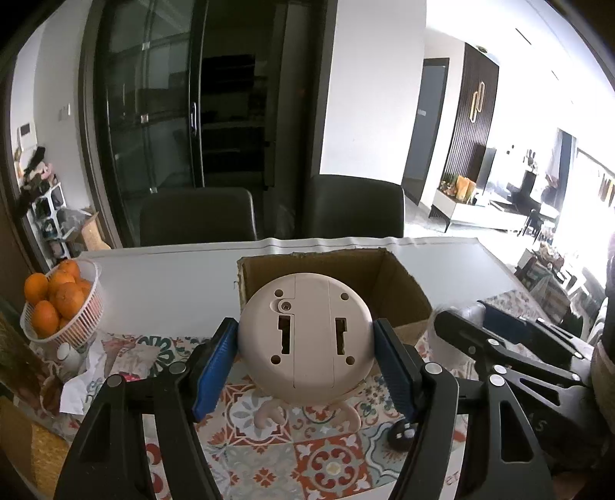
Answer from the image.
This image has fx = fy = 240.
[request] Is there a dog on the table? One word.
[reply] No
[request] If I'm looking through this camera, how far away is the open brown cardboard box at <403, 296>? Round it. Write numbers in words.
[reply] Thirty-three centimetres
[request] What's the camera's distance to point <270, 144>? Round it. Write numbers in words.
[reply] One hundred forty-two centimetres
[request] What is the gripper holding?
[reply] A round, pale pinkish-beige disc-shaped device
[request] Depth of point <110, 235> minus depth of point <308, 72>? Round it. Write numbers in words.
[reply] Eighteen centimetres
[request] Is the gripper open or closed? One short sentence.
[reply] The gripper is partly open, with its jaws closed around an object.
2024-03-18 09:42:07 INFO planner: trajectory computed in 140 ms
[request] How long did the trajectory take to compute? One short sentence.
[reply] The trajectory took 140 ms to compute.
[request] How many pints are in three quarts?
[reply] Six pints
